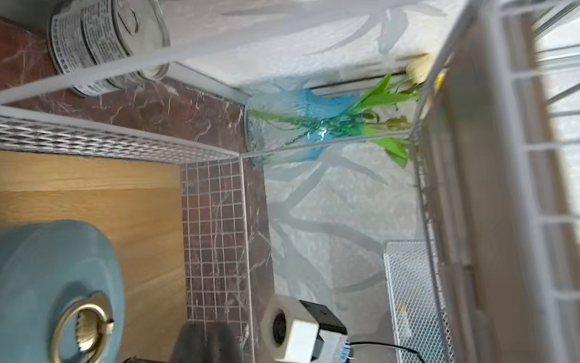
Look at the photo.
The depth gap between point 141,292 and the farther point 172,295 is 2.2 inches.
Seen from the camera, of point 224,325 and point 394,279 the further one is point 394,279.
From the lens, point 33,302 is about 5.3 inches away.
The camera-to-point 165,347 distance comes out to 14.7 inches.
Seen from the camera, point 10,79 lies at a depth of 8.6 inches.
